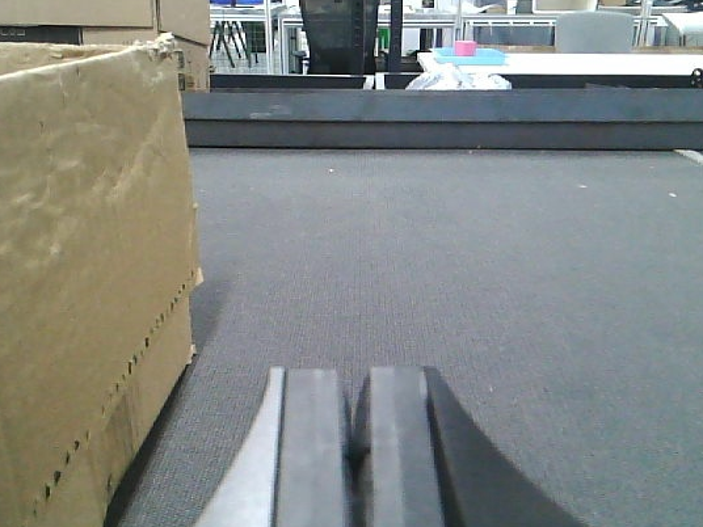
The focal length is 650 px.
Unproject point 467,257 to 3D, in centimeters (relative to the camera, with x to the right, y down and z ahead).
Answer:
(10.4, -0.5, 58.4)

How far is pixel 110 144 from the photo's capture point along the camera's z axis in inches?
11.77

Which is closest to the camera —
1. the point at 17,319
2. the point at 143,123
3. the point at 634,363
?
the point at 17,319

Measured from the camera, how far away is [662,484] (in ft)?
1.058

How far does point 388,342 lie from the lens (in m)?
0.452

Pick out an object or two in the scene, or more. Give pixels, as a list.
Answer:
- tall wrinkled box (53, 275)

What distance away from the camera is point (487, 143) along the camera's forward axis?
995 millimetres

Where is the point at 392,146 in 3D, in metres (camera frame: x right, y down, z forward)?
(0.069, -0.195, 1.069)

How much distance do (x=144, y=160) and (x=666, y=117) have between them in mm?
934

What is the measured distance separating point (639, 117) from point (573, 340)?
74.3cm

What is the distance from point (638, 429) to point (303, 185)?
553mm

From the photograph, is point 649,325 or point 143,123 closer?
point 143,123

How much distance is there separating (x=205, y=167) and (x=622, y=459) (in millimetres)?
916

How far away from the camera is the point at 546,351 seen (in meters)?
0.436

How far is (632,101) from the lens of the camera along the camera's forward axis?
1147 millimetres

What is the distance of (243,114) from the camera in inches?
49.26

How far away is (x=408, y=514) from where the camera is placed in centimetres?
8.0

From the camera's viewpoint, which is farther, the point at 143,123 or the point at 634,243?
the point at 634,243
